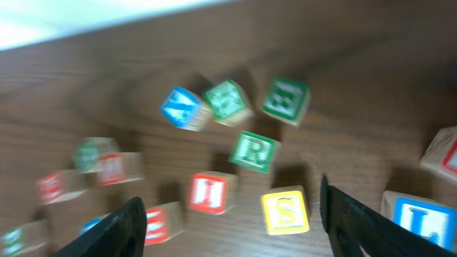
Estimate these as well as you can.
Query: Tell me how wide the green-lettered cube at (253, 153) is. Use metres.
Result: Around 0.032 m
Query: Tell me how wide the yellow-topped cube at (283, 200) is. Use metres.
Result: Around 0.032 m
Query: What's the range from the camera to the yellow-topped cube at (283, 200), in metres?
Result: Around 0.176 m
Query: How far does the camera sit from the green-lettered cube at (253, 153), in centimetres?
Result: Around 18.9 cm
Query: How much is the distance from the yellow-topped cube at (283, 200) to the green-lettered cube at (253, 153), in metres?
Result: Around 0.042 m
